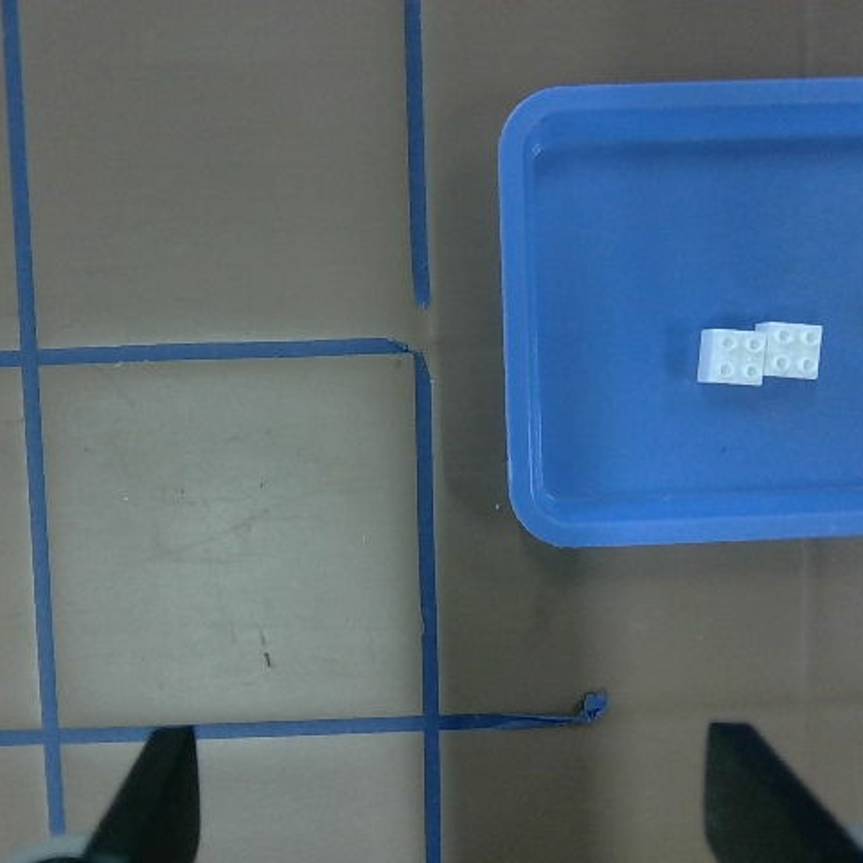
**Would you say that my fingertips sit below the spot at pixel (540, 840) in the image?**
no

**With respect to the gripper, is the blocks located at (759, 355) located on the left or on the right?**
right

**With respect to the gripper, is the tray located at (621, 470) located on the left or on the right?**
right

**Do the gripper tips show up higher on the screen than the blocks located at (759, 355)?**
no

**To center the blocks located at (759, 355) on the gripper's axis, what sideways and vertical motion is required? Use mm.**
right: 207 mm, up: 69 mm

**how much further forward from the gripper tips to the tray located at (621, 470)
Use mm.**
362 mm

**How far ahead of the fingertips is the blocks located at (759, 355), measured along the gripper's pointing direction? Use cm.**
34.3 cm

